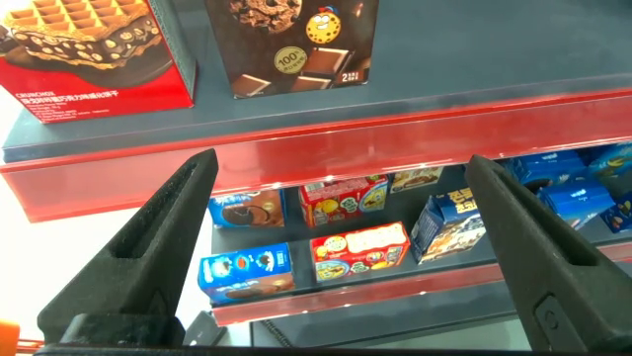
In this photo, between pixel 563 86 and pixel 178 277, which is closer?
pixel 178 277

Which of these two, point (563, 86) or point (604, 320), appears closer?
point (604, 320)

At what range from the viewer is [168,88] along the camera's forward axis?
178 millimetres

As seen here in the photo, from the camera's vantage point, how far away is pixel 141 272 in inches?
2.88

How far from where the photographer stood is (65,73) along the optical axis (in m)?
0.160

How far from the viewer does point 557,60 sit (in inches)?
8.37

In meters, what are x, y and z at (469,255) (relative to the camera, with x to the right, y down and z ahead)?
(0.261, 0.123, 0.543)

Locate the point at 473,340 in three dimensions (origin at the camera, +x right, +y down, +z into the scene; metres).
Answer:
(0.437, 0.436, 0.883)

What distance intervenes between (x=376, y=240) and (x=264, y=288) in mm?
182

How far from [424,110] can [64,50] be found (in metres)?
0.190

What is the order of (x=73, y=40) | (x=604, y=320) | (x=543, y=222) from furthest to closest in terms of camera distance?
(x=73, y=40), (x=543, y=222), (x=604, y=320)

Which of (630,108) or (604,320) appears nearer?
(604,320)

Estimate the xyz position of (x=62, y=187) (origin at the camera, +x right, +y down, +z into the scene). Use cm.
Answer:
(-14.5, 0.3, 18.2)

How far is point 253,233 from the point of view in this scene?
576mm

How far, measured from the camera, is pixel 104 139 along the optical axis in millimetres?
179

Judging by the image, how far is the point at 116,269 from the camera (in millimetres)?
73

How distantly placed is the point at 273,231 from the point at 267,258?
4.77 inches

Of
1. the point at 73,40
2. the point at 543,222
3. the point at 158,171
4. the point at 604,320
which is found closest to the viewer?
the point at 604,320

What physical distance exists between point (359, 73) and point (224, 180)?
0.103 meters

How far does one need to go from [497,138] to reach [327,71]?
11.7cm

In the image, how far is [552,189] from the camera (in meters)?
0.488

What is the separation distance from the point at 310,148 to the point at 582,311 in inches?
5.64

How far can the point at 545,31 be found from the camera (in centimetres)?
23.3
